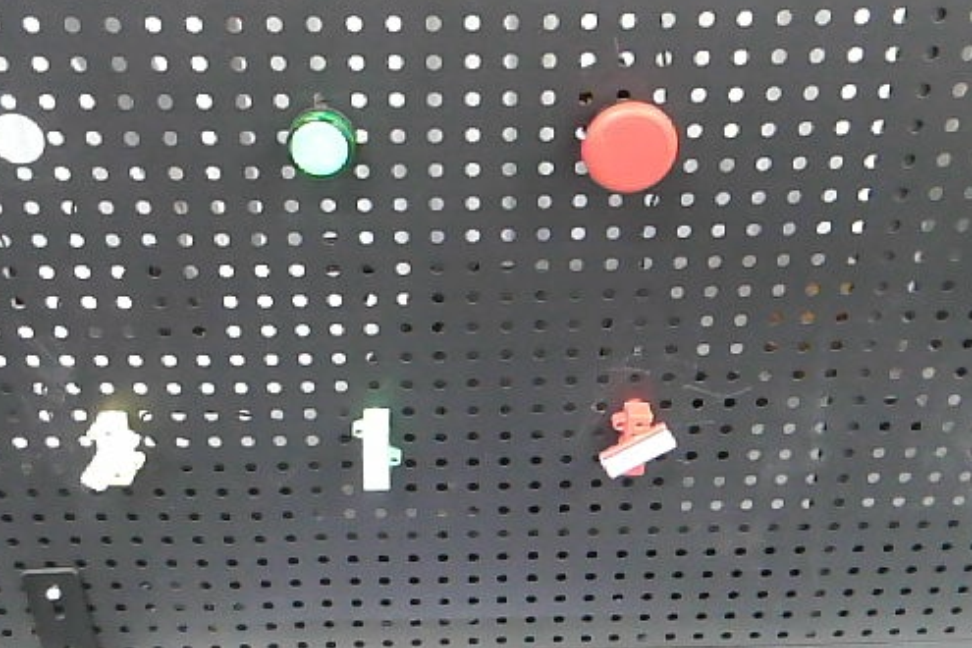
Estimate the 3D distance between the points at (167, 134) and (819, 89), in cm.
27.5
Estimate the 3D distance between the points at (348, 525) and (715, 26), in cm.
30.4
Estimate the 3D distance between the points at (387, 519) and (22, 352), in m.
0.20
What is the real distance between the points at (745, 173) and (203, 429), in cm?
28.3
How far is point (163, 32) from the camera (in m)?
0.39
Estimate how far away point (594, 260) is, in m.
0.44
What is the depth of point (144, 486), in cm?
49.1
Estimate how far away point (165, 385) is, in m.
0.46
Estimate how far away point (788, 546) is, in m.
0.52
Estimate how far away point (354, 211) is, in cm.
42.3
